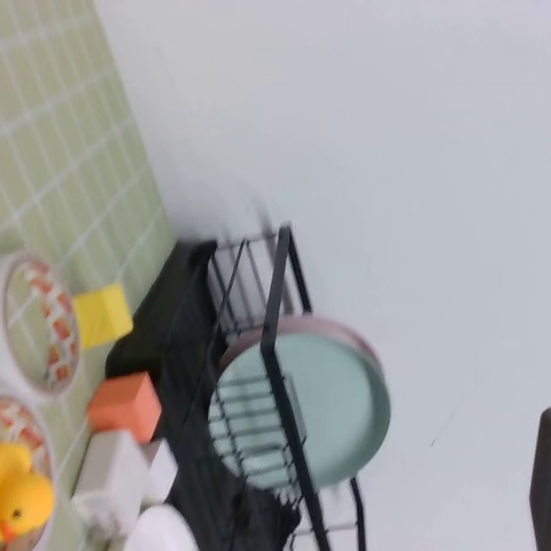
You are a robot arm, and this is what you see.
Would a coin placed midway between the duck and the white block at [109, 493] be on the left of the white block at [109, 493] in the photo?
yes

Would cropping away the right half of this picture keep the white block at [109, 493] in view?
yes

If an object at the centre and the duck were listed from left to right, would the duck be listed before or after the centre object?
before

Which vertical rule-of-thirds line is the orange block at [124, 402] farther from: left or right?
right

